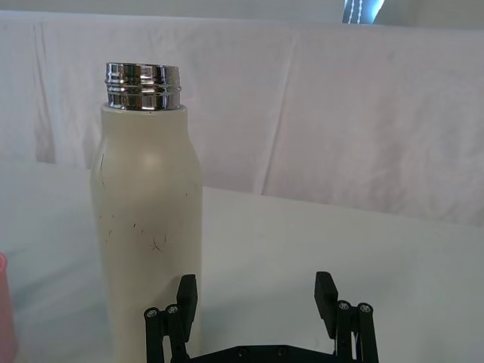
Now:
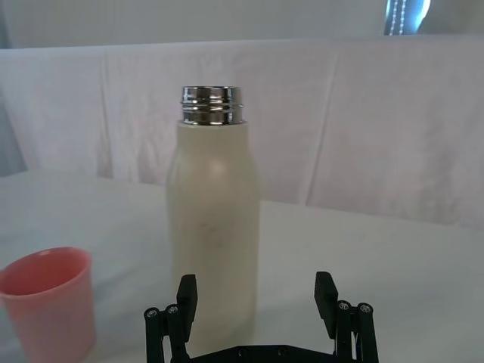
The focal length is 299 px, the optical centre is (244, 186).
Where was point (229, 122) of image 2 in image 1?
[164, 107]
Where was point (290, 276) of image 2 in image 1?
[242, 269]
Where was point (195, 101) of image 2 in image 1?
[122, 81]
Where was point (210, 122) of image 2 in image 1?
[141, 107]
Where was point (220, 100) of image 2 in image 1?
[152, 81]
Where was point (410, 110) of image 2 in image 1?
[364, 100]
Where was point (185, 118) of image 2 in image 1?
[110, 101]
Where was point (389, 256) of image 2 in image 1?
[340, 246]
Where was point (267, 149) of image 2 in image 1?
[223, 136]
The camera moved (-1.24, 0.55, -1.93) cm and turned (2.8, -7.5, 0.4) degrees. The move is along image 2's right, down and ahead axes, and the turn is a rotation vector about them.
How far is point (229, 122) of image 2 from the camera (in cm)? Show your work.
Match in image 1: (164, 107)
Lens distortion: small
Corrected for the turn = (164, 107) rotated by (-2.8, 7.5, -0.4) degrees = (205, 125)
Disparity in x = 205 - 229 = -24 px
Pixels from centre = 205 - 244 = -39 px
Depth = (focal length × move right - pixels from centre × move ahead) / disparity = (299 × (-1.24) - (-39) × (-1.93)) / (-24) = (-370.76 - 75.27) / (-24) = -446.03 / (-24) = 18.6 cm
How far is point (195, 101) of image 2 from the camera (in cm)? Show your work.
Match in image 1: (122, 81)
Lens distortion: small
Corrected for the turn = (122, 81) rotated by (-2.8, 7.5, -0.4) degrees = (166, 102)
Disparity in x = 166 - 195 = -29 px
Pixels from centre = 166 - 244 = -78 px
Depth = (focal length × move right - pixels from centre × move ahead) / disparity = (299 × (-1.24) - (-78) × (-1.93)) / (-29) = (-370.76 - 150.54) / (-29) = -521.3 / (-29) = 18.0 cm
